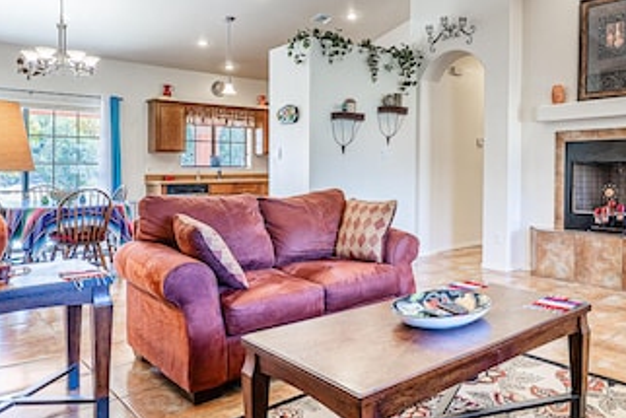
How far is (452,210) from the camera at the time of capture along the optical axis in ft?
22.4

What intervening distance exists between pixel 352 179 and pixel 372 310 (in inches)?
145

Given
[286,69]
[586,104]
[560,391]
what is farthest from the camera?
[286,69]

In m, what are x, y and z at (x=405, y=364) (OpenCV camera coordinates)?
(0.29, 0.47, 1.72)

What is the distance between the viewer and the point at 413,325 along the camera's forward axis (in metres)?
2.04

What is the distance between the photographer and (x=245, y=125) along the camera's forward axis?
9398 mm

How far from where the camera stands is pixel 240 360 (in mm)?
2821

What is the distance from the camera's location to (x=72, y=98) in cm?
800

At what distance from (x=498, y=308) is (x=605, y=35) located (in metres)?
3.61

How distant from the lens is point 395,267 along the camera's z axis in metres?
3.48

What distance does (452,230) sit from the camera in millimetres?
6833

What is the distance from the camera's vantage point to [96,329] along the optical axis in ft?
8.38

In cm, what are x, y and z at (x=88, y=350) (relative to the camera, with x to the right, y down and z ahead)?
(-125, 79, 360)

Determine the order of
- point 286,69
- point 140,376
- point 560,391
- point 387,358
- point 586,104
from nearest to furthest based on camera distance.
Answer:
point 387,358
point 560,391
point 140,376
point 586,104
point 286,69

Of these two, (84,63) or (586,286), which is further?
(84,63)

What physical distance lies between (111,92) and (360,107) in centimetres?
404

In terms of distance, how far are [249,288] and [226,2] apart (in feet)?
14.2

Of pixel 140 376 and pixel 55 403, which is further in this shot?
pixel 140 376

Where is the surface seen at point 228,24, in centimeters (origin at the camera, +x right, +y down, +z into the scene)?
(-100, -230, 691)

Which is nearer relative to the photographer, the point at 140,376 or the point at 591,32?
the point at 140,376

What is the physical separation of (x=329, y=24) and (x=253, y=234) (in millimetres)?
4609

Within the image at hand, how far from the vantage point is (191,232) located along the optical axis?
285 centimetres

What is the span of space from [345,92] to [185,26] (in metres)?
2.42
